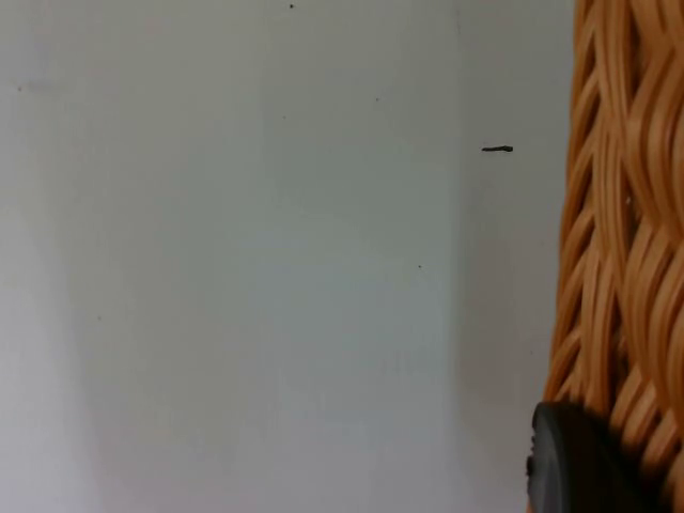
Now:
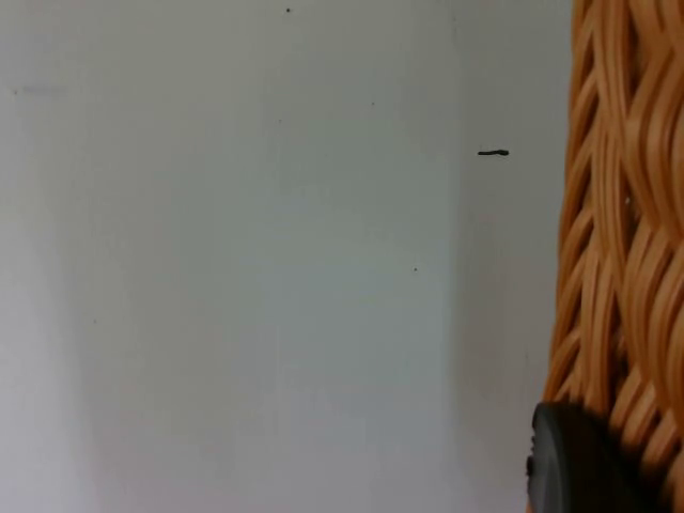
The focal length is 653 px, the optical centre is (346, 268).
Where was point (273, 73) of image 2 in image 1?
[274, 69]
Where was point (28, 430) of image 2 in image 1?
[29, 427]
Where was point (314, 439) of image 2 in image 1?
[316, 437]
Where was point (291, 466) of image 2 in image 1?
[292, 464]
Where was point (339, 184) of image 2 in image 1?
[341, 181]
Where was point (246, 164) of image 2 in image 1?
[247, 160]
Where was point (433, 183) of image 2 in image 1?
[435, 180]
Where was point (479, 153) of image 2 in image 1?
[483, 149]
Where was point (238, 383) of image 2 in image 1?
[240, 380]
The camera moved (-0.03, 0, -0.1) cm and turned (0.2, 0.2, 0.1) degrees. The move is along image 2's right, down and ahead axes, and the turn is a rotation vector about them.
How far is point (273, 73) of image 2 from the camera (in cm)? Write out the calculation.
Match in image 1: (274, 69)
Lens distortion: small
Without the rotation = (274, 69) rotated by (-0.2, -0.2, -0.1) degrees = (271, 72)
Shift in x = 271 - 273 = -2 px, too small to triangulate
Depth ≈ 22.7 cm
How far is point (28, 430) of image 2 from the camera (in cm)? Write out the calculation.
Match in image 1: (29, 427)
Lens distortion: small
Without the rotation = (29, 427) rotated by (-0.2, -0.2, -0.1) degrees = (26, 430)
Shift in x = 26 - 28 = -2 px, too small to triangulate
Depth ≈ 22.7 cm
